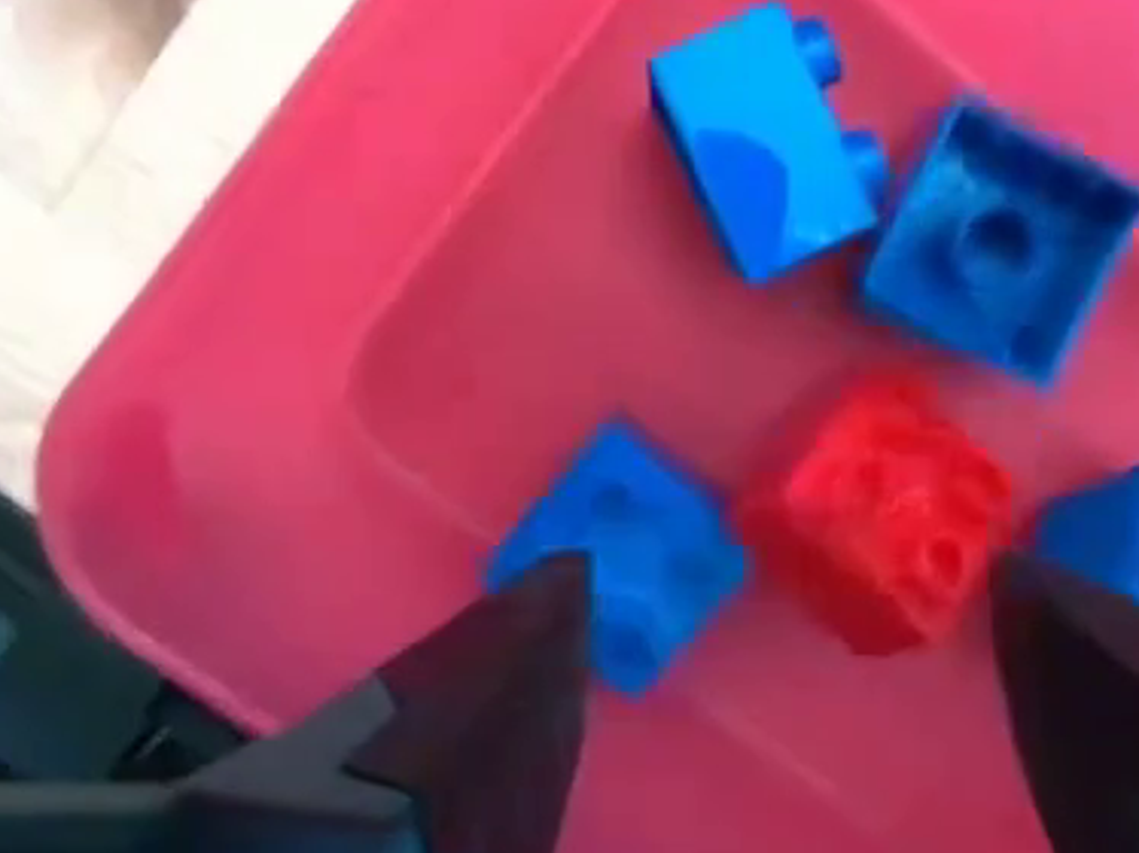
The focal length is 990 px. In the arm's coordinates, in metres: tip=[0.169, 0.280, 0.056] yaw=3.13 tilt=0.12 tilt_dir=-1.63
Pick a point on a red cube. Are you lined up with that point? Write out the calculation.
Red cube: at (893, 522)
Going straight down, the gripper lands at: (771, 481)
Offset right in the image: about 0.018 m
Offset up in the image: about -0.006 m
Image right, in the arm's axes = (cos(yaw), sin(yaw)) = (cos(3.13), sin(3.13)) = (-1.000, 0.012)
Image up, in the arm's axes = (-sin(yaw), cos(yaw)) = (-0.012, -1.000)
Move = offset right * image right + offset up * image up = 0.018 * (-1.000, 0.012) + (-0.006) * (-0.012, -1.000) = (-0.018, 0.006) m
Target = tip + move = (0.169, 0.280) + (-0.018, 0.006) = (0.151, 0.286) m
Distance to move = sqrt((-0.018)^2 + 0.006^2) = 0.019 m
Lined up (within 0.02 m)? 0.019 < 0.02, so yes
